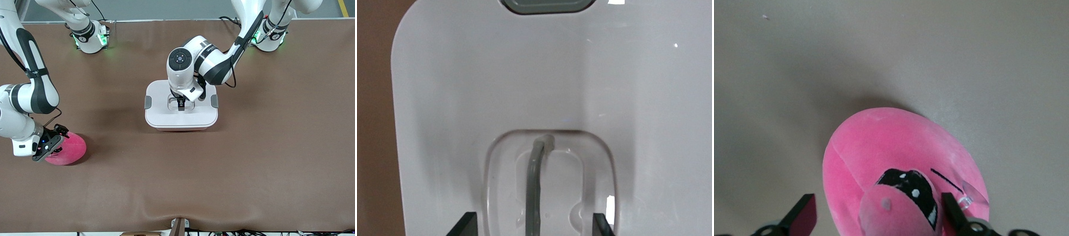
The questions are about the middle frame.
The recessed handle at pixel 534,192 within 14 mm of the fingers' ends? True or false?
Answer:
false
